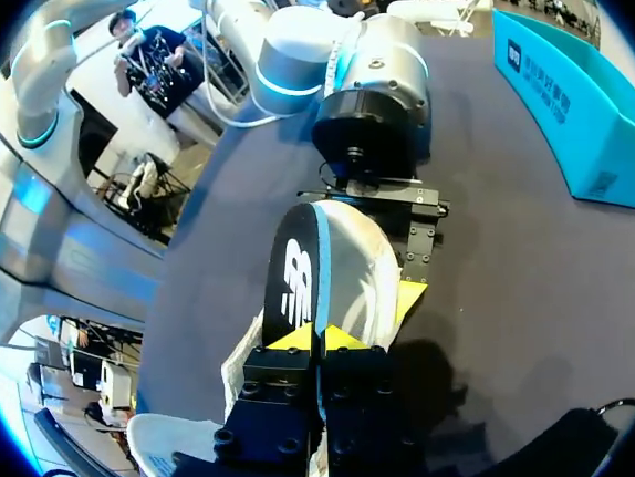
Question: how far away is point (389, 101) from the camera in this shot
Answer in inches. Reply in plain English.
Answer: Point (389, 101) sits about 5.0 inches away.

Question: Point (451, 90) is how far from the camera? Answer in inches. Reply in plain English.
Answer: The camera is 11.4 inches from point (451, 90).

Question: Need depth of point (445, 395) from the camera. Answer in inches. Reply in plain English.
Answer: 5.6 inches or so.

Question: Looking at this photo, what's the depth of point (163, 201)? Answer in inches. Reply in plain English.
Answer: Somewhere near 77.7 inches.

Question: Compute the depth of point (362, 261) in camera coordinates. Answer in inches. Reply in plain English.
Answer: Its depth is about 4.8 inches.

